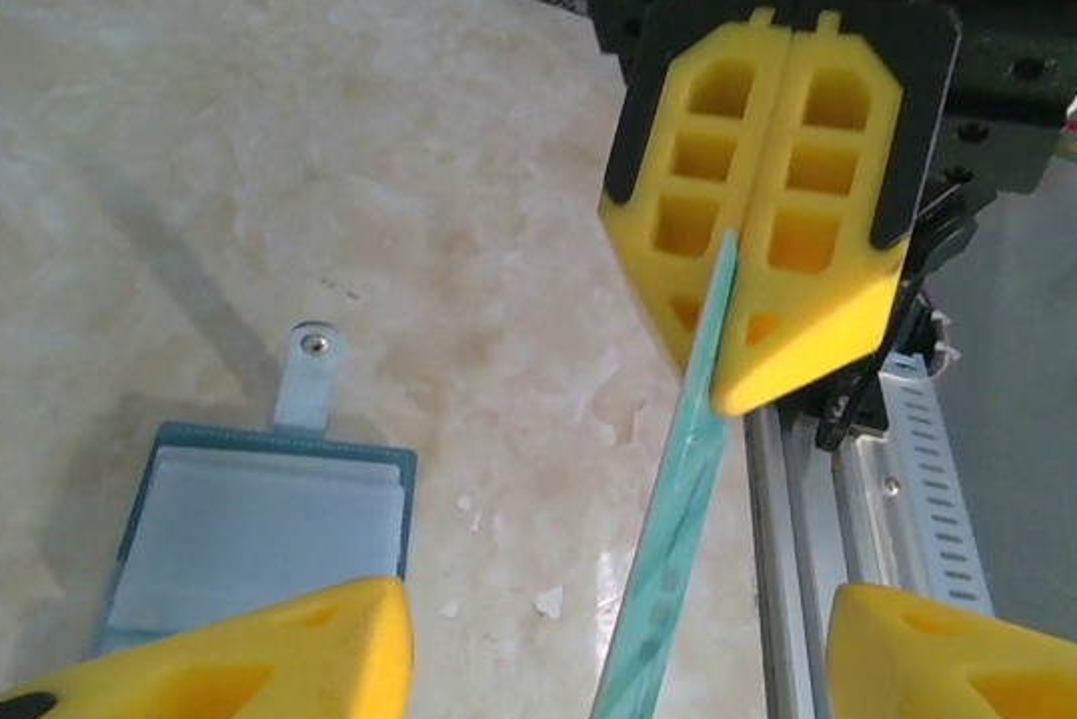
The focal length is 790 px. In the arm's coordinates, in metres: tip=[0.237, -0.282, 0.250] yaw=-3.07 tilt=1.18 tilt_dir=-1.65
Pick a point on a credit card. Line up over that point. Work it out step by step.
Credit card: pixel (675, 529)
Spot straight below the gripper: below the image
Error right in the image: about 0.016 m
Error up in the image: about 0.023 m
Image right, in the arm's axes = (cos(yaw), sin(yaw)) = (cos(-3.07), sin(-3.07)) = (-0.997, -0.072)
Image up, in the arm's axes = (-sin(yaw), cos(yaw)) = (0.072, -0.997)
Move = error right * image right + error up * image up = 0.016 * (-0.997, -0.072) + 0.023 * (0.072, -0.997) = (-0.014, -0.024) m
Goal = tip + move = (0.237, -0.282) + (-0.014, -0.024) = (0.223, -0.306) m
Length of the move = sqrt((-0.014)^2 + (-0.024)^2) = 0.028 m
Lined up before the move (within 0.02 m)? 0.028 >= 0.02, so no
